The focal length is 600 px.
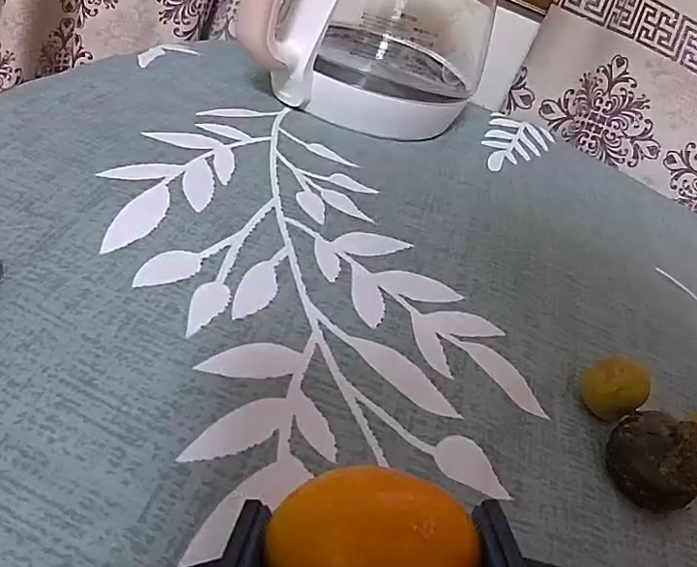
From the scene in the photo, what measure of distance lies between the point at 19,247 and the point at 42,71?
1.811ft

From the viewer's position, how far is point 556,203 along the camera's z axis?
384mm

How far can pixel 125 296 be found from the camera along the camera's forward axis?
0.628 feet

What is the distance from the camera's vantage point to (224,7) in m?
0.576

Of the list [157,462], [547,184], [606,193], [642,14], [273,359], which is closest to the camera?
[157,462]

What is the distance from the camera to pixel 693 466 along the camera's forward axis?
184 mm

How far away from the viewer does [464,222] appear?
0.314 meters

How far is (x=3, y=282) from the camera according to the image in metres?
0.178

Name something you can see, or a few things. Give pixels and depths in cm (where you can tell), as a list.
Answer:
- glass kettle (393, 16)
- grey leaf-patterned tablecloth (84, 413): 15.0 cm
- dark brown fruit (654, 462): 18.3 cm
- orange fruit (371, 558): 9.1 cm

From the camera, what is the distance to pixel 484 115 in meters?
0.494

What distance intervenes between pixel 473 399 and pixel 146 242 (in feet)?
0.440

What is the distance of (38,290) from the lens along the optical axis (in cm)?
18.0

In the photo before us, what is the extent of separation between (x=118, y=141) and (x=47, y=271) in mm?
102

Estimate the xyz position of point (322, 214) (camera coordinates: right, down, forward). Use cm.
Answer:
(-1.2, -3.2, 27.4)

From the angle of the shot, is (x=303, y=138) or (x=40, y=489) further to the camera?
(x=303, y=138)

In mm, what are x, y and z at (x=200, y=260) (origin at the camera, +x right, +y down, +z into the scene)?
(-56, -9, 220)

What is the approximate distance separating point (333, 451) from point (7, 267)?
129 millimetres

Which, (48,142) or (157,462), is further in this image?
(48,142)
